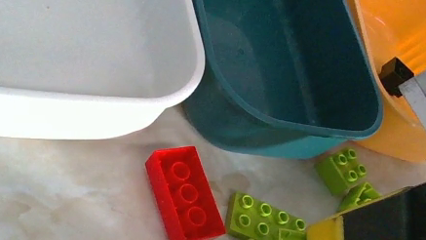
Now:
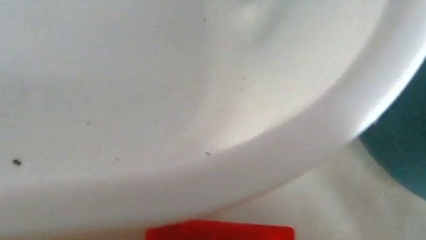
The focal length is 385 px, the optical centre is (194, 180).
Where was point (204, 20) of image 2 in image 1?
[131, 80]
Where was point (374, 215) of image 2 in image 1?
[199, 154]
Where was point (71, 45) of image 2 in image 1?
[81, 84]
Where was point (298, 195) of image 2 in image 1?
[171, 145]
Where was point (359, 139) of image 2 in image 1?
[192, 127]
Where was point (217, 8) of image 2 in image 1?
[137, 76]
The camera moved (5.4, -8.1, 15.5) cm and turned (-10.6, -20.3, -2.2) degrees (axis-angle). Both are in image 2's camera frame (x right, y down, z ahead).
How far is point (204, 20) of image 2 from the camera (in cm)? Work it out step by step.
Same point in image 1: (131, 80)
Lens distortion: small
Corrected for the turn = (131, 80) rotated by (10.6, 20.3, 2.2) degrees = (275, -2)
Disparity in x = 275 - 204 = 71 px
Pixels from centre = 275 - 194 = 81 px
Depth = (focal length * move right - pixels from centre * move ahead) / disparity = (385 * 5.4 - 81 * 15.5) / 71 = (2079 - 1255.5) / 71 = 823.5 / 71 = 11.6 cm
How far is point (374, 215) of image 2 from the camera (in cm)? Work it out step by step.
Same point in image 1: (199, 154)
Lens distortion: small
Corrected for the turn = (199, 154) rotated by (10.6, 20.3, 2.2) degrees = (348, 78)
Disparity in y = 78 - 215 = -137 px
Pixels from centre = 78 - 180 = -102 px
Depth = (focal length * move down - pixels from centre * move ahead) / disparity = (385 * (-8.1) - (-102) * 15.5) / (-137) = (-3118.5 - (-1581)) / (-137) = -1537.5 / (-137) = 11.2 cm
